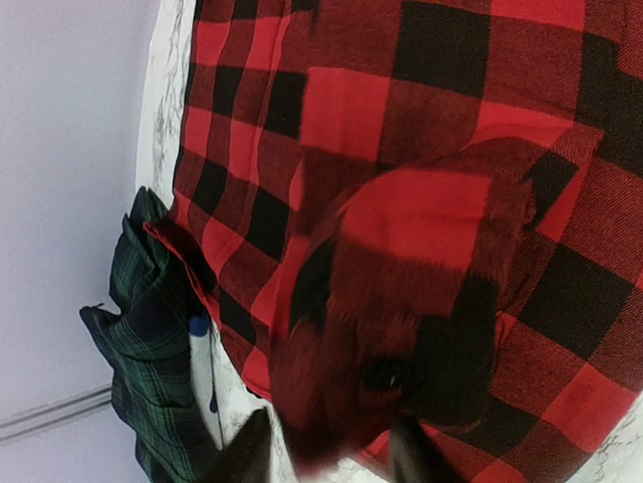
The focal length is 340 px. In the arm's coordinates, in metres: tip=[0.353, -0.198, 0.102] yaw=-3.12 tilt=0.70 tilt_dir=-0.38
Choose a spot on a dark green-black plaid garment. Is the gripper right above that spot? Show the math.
Dark green-black plaid garment: pixel (144, 342)
Going straight down, the gripper lands at: (437, 329)
Offset right in the image ≈ -0.238 m
Offset up in the image ≈ -0.059 m
Image right, in the arm's axes = (cos(yaw), sin(yaw)) = (cos(-3.12), sin(-3.12)) = (-1.000, -0.022)
Image up, in the arm's axes = (-sin(yaw), cos(yaw)) = (0.022, -1.000)
Move = offset right × image right + offset up × image up = -0.238 × (-1.000, -0.022) + (-0.059) × (0.022, -1.000) = (0.237, 0.064) m
Target = tip + move = (0.353, -0.198) + (0.237, 0.064) = (0.590, -0.134) m
Length of the move = √(0.237² + 0.064²) = 0.245 m
Lined up (within 0.02 m)? 0.245 ≥ 0.02, so no
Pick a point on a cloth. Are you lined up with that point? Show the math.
Cloth: pixel (329, 101)
Going straight down, the gripper lands at: (437, 329)
Offset right in the image ≈ -0.063 m
Offset up in the image ≈ 0.118 m
Image right, in the arm's axes = (cos(yaw), sin(yaw)) = (cos(-3.12), sin(-3.12)) = (-1.000, -0.022)
Image up, in the arm's axes = (-sin(yaw), cos(yaw)) = (0.022, -1.000)
Move = offset right × image right + offset up × image up = -0.063 × (-1.000, -0.022) + 0.118 × (0.022, -1.000) = (0.066, -0.117) m
Target = tip + move = (0.353, -0.198) + (0.066, -0.117) = (0.419, -0.315) m
Length of the move = √(0.066² + (-0.117)²) = 0.134 m
Lined up (within 0.02 m)? 0.134 ≥ 0.02, so no
